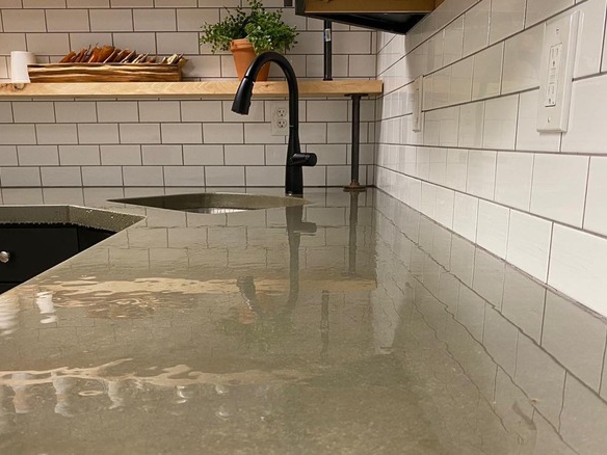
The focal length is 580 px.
1. how long is the black shelf bracket at x=354, y=143
32 cm
2. how long is the wooden serving tray at x=106, y=73
48 cm
3. how long is the black faucet at x=293, y=116
44 cm
4. how long is the stainless steel sink at x=213, y=202
65 cm
5. 30 cm wide hole, the black faucet at x=293, y=116 pass or not
Return a boolean.
true
6. Report the point-to-point distance between the black faucet at x=293, y=116 and the stainless steel sink at x=213, y=202.
40 cm
7. I want to know how far the black shelf bracket at x=354, y=143 is from the wooden serving tray at x=106, y=73.
83 cm
